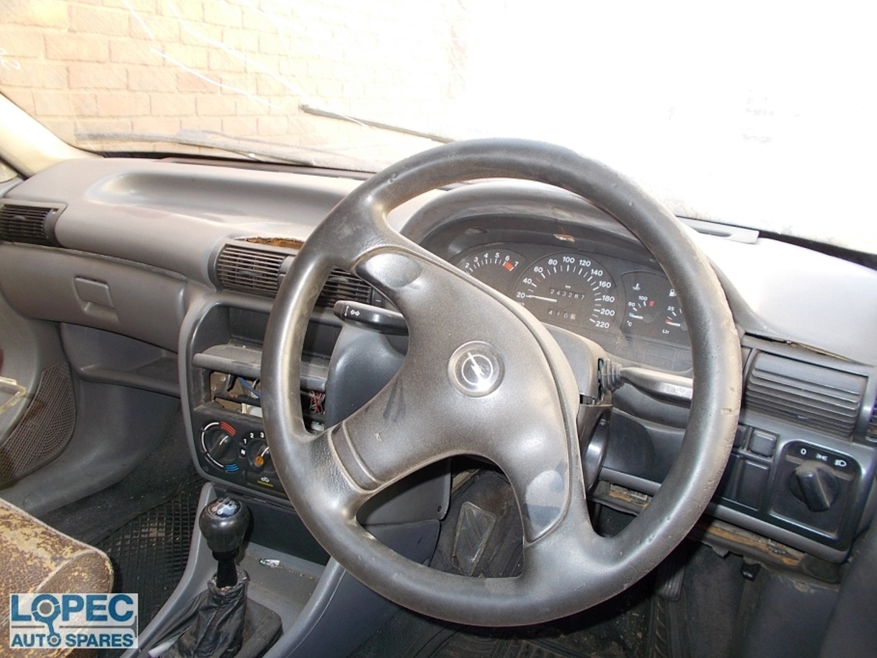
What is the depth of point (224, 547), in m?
0.781
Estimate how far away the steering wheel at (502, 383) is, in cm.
54.9
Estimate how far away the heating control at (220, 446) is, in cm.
90.0
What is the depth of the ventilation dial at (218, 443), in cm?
90.0
